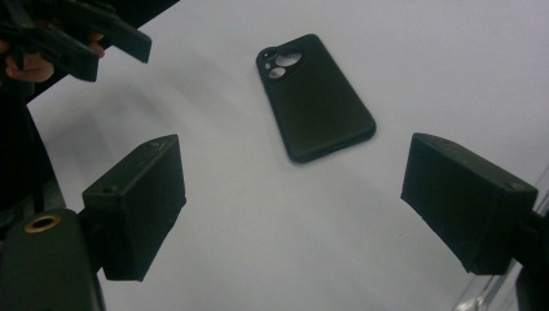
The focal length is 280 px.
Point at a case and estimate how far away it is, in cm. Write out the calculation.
Location: (317, 97)
Opposite edges: (271, 110), (348, 83)
Span in the image = √((348 − 271)² + (110 − 83)²) = 82 px
Actual span ≈ 7.7 cm
Depth = focal length × actual span / span in the image = 280 × 7.7 / 82 = 26.3 cm
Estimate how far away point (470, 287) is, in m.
0.16
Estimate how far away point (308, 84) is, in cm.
27.8
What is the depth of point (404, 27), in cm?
30.2
